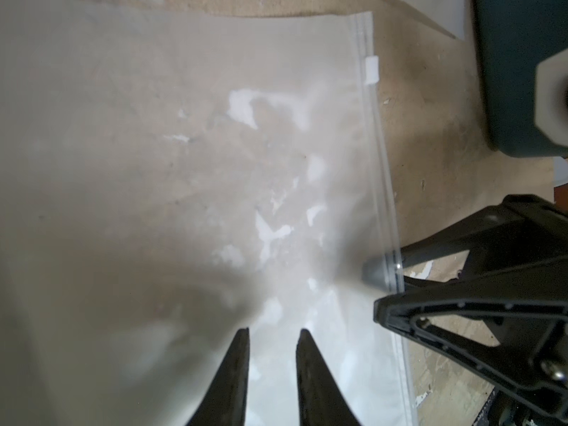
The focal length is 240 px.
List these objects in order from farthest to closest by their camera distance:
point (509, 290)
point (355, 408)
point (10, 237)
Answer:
point (355, 408), point (509, 290), point (10, 237)

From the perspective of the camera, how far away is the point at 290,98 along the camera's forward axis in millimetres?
120

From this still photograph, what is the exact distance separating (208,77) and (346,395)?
18.0 centimetres

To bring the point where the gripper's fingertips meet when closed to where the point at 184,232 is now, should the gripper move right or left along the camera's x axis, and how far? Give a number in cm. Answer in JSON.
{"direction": "left", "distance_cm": 3.7}

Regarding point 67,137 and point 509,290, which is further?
point 509,290

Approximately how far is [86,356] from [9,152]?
2.54 inches

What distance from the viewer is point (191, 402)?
0.10m

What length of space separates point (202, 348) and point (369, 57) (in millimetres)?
177

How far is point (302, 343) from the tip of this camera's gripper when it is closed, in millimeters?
15

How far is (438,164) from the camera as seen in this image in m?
0.21

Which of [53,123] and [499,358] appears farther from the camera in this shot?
[499,358]

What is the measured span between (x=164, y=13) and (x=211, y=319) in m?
0.12

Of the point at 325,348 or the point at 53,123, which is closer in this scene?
the point at 53,123

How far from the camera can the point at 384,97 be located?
0.16m

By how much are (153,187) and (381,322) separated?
117 mm

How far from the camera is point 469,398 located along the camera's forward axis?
0.836 feet

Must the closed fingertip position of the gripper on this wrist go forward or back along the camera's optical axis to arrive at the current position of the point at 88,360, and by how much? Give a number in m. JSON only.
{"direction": "back", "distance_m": 0.017}

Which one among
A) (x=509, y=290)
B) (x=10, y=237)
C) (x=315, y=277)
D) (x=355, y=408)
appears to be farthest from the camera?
(x=355, y=408)

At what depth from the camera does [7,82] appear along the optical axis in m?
0.07

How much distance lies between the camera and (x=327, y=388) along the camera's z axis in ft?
0.22

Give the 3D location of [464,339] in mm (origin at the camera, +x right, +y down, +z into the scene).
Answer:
(85, 56, 117)

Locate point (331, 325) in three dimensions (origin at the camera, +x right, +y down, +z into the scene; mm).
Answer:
(27, 61, 141)

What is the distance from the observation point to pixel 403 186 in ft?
0.58

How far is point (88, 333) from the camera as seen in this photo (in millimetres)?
79

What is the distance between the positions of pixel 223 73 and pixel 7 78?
0.07 m

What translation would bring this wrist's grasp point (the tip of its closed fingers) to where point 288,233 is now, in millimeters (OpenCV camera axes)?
(5, -39, 26)

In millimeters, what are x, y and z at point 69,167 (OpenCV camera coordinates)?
(-69, -14, 74)
